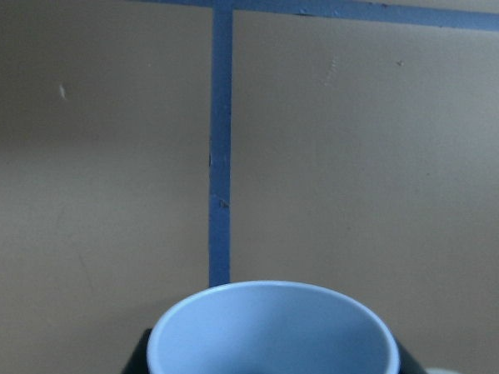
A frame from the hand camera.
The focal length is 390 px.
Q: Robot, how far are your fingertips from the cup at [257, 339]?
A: 9 millimeters.
